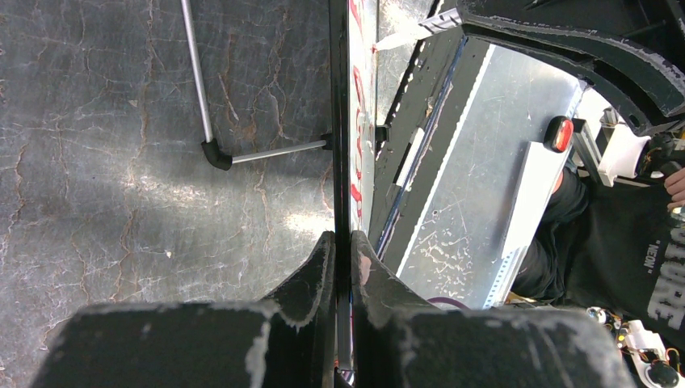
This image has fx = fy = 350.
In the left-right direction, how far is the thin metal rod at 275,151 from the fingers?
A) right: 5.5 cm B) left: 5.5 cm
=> B
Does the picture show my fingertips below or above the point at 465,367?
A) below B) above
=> B
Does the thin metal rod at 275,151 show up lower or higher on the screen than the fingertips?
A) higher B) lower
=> A
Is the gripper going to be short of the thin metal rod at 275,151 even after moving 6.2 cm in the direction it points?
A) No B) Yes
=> B
